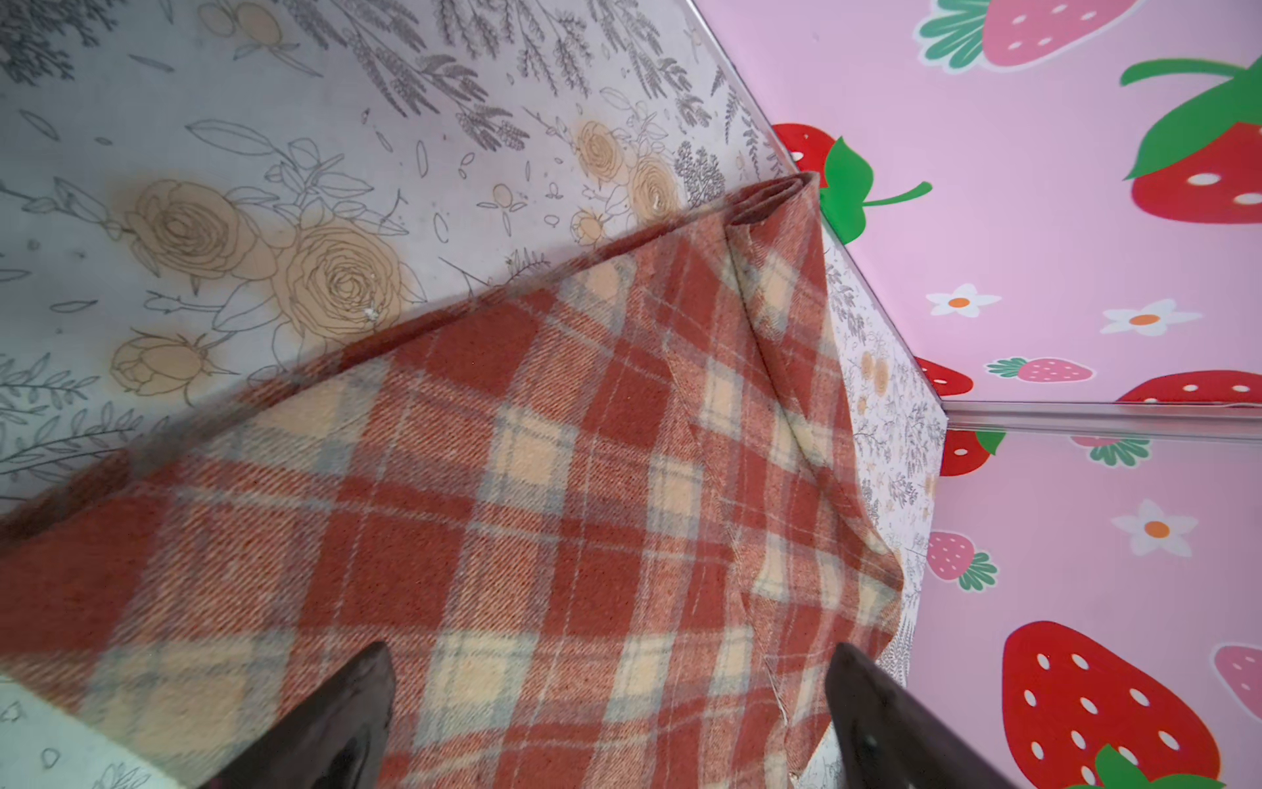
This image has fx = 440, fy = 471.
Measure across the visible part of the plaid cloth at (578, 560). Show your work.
Real span ≈ 43.9 cm
Opposite edges: (120, 742), (854, 452)
Span in the image = √((854 − 120)² + (742 − 452)²) = 789 px
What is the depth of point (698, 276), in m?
0.275
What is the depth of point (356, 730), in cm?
7.9
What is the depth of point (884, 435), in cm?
49.5
